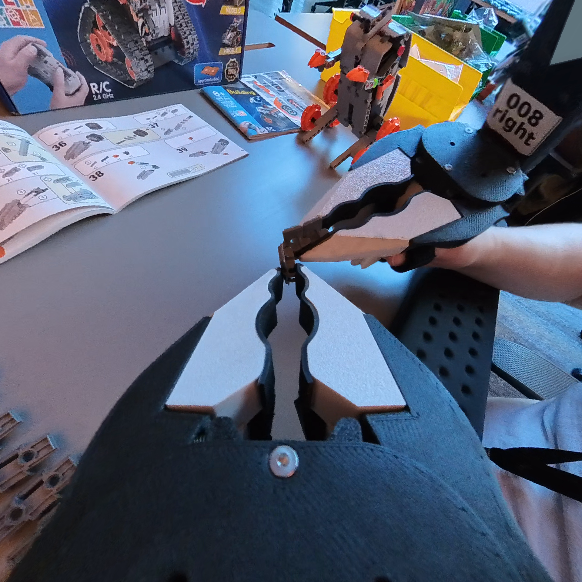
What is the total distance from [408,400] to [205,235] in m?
0.228

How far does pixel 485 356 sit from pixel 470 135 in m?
0.193

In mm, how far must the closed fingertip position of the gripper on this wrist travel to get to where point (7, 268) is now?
208

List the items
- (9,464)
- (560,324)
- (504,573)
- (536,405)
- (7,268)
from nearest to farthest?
(504,573) → (9,464) → (7,268) → (536,405) → (560,324)

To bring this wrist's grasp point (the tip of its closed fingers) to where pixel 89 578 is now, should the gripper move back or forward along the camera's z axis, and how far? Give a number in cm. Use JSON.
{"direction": "back", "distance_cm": 11.6}

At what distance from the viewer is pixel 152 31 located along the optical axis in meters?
0.285

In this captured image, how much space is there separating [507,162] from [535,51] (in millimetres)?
56

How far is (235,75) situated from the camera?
1.336 feet

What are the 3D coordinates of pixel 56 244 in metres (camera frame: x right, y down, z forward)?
(-0.189, -0.037, 0.196)

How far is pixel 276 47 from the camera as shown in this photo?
21.99 inches

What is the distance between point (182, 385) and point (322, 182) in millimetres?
335

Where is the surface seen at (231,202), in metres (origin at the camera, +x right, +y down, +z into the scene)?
(-0.067, -0.100, 0.275)

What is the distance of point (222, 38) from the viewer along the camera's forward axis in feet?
1.142

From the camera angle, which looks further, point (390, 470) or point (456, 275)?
point (456, 275)

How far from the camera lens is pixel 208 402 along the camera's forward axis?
0.214 ft

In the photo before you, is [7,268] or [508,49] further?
[508,49]

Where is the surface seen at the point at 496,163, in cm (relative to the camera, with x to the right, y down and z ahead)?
(13.7, -8.5, 16.2)

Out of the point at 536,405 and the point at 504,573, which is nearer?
the point at 504,573

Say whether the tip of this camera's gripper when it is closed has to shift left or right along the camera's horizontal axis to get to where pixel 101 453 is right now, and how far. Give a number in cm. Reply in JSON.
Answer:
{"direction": "left", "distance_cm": 4.2}

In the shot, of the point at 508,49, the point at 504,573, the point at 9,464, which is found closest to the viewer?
the point at 504,573

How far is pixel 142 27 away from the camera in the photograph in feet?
0.907

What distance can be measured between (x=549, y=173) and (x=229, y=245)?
1.035m

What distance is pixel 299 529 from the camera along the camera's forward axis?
0.042 meters

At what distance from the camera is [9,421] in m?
0.134

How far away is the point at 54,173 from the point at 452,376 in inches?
15.10

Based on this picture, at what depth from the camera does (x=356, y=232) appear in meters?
0.143

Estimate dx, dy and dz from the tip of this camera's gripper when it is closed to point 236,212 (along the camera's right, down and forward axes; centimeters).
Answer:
(-5.9, -7.2, 11.6)
